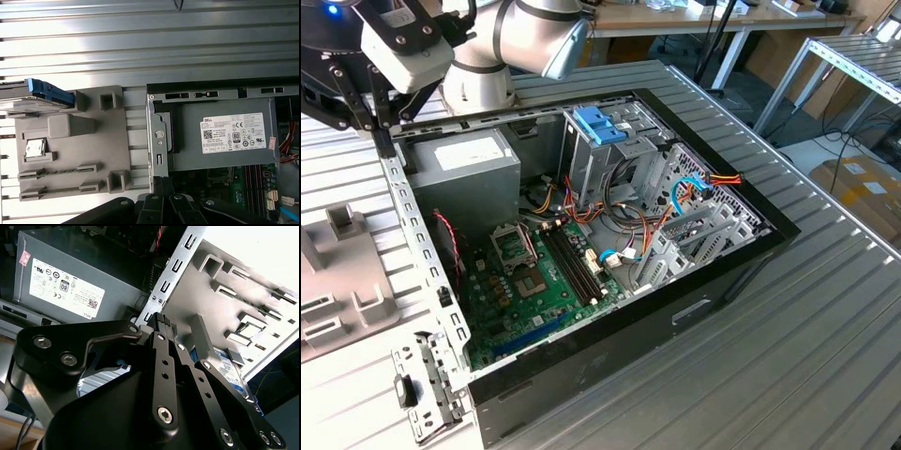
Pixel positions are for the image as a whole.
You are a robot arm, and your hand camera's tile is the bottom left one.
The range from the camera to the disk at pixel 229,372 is 0.35 m.
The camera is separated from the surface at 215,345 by 0.41 m.
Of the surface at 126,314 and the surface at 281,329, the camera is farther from the surface at 281,329.
